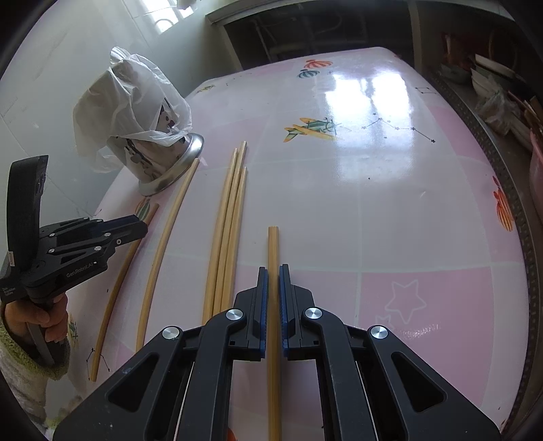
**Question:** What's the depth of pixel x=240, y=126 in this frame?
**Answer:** Approximately 25.2 centimeters.

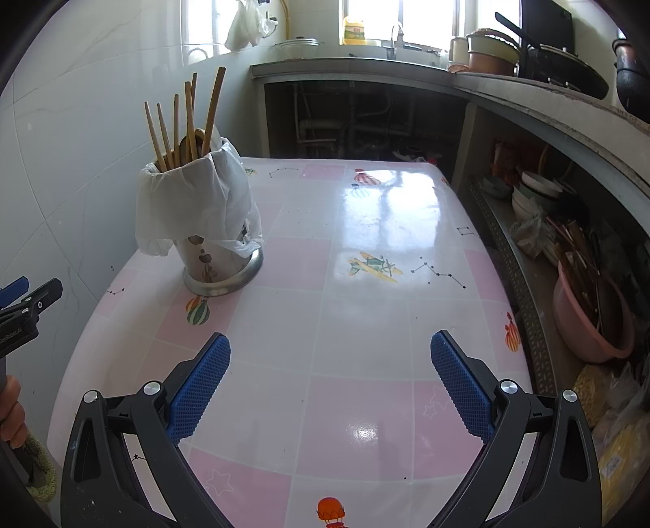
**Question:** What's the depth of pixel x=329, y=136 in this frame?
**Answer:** Approximately 153.4 centimeters.

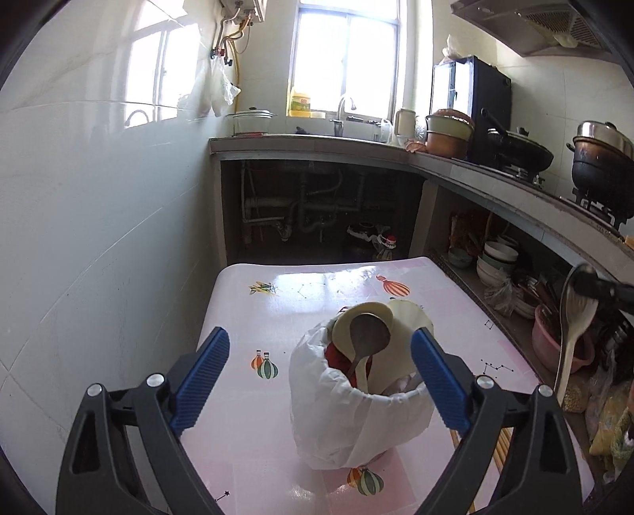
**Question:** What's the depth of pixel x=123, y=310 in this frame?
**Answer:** Approximately 40.5 centimeters.

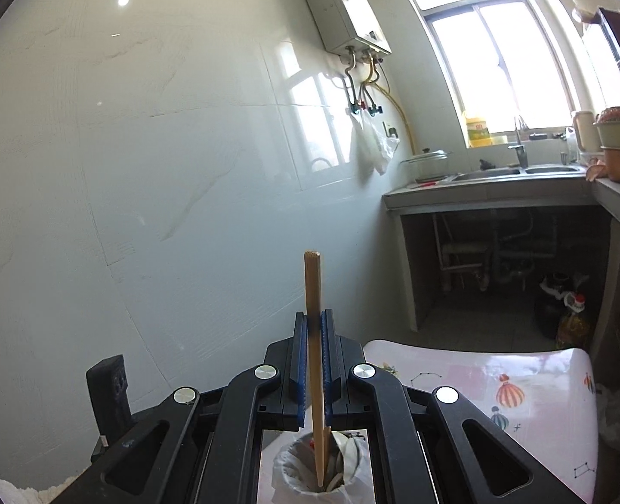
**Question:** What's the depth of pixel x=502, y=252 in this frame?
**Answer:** Approximately 110.9 centimeters.

